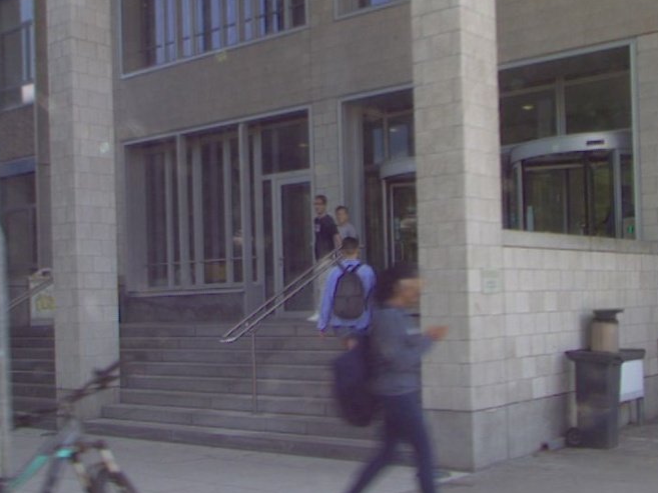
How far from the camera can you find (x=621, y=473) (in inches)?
329

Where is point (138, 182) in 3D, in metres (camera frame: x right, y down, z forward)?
(-3.91, -1.26, 19.88)

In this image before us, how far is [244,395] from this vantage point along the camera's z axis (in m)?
11.2

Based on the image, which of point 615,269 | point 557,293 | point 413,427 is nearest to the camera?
point 413,427

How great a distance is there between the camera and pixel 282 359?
12.0 meters

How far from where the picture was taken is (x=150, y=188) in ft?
65.9

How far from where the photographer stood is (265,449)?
9.95 meters

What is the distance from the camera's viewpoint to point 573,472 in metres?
8.32

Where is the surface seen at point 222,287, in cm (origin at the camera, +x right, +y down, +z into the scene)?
(-195, 72, 1776)

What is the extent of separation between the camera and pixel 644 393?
11.3m

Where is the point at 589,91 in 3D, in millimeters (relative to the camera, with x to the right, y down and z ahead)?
(4519, -2600, 17892)

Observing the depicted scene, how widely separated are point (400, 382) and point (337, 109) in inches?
432

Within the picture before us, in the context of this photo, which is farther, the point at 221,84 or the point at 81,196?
the point at 221,84

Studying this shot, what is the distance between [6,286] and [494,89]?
608 centimetres

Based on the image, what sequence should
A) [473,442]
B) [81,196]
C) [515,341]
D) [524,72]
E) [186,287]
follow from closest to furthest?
[473,442] < [515,341] < [81,196] < [524,72] < [186,287]

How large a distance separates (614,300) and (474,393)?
3.19 metres

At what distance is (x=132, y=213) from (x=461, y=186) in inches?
476

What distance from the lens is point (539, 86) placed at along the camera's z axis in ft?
51.2

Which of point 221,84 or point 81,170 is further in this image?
point 221,84

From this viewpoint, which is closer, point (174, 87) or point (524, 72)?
point (524, 72)

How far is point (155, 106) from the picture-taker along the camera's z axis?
19007 millimetres

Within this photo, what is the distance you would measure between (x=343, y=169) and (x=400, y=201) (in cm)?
140

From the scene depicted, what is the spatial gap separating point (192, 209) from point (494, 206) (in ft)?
35.1
